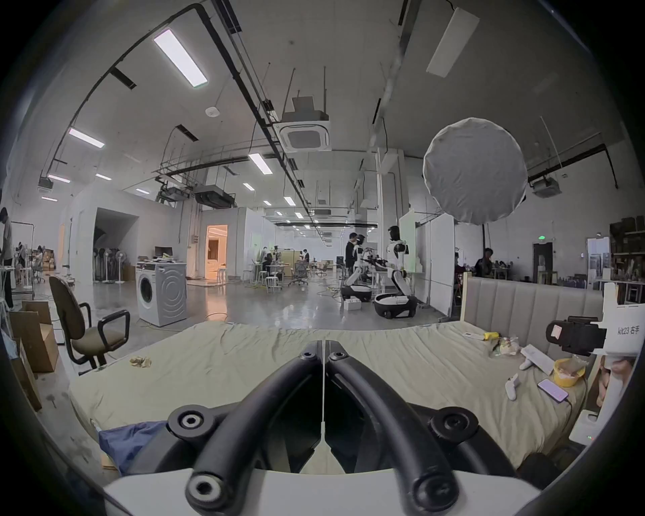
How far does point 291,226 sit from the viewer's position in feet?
26.376

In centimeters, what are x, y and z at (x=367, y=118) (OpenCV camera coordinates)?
(130.4, -414.9, 457.2)

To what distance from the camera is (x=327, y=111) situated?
14.543 ft

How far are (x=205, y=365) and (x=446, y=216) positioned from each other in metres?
3.499

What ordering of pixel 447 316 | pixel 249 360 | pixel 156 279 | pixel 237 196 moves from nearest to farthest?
pixel 249 360 < pixel 156 279 < pixel 447 316 < pixel 237 196

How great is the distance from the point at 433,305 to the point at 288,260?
5.156 meters

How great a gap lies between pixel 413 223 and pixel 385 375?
401.5cm

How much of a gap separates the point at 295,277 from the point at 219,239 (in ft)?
11.771

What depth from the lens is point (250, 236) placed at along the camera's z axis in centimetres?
713.7

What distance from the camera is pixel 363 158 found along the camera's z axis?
262.84 inches

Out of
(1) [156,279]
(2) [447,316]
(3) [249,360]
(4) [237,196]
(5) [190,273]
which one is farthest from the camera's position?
(4) [237,196]

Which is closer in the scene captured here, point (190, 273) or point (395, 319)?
point (395, 319)

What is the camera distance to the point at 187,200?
6.331 metres

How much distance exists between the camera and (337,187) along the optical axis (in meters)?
8.211

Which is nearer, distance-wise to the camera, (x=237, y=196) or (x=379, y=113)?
(x=379, y=113)

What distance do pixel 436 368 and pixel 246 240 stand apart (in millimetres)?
7267

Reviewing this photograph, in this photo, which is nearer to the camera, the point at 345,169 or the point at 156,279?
the point at 156,279

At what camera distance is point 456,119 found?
368.4cm

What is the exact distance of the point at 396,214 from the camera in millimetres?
6164

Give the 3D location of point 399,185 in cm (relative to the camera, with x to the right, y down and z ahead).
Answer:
(271.7, -260.6, 611.5)

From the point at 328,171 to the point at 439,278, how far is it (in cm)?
659.3

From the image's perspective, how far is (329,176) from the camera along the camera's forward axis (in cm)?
798.5

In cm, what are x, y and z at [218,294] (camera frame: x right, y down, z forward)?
(-277.5, 95.8, 456.0)
